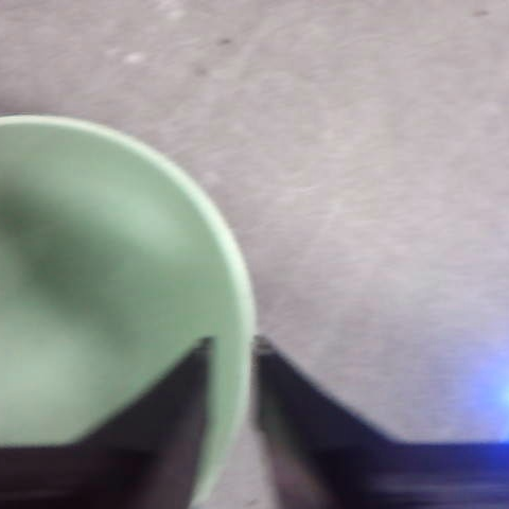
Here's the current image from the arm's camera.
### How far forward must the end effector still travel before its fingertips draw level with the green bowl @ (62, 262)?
10.1 cm

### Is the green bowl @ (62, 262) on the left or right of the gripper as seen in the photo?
left

